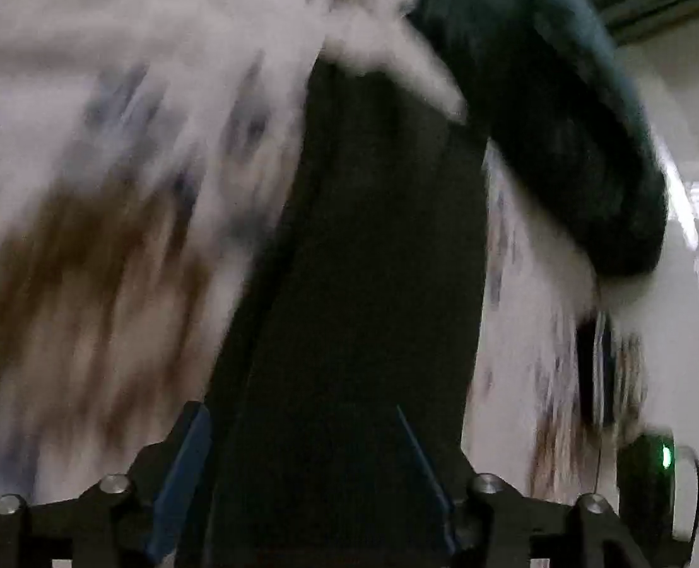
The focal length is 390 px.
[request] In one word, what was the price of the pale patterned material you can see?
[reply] Unknown
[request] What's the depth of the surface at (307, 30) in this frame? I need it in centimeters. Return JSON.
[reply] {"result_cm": 33.3}
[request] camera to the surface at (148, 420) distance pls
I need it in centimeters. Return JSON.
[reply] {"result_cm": 17.2}
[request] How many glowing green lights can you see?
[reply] I can see one glowing green light.
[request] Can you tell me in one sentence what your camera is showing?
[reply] It's a blurry, tilted view past my black gripper of a long dark shape in front of pale material with brown and bluish patterns, with another dark, rounded shape at the upper right and a small green light at the lower right.
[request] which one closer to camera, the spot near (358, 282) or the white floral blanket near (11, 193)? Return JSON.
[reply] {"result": "white floral blanket"}
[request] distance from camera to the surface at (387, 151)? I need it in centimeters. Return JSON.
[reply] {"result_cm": 34.1}
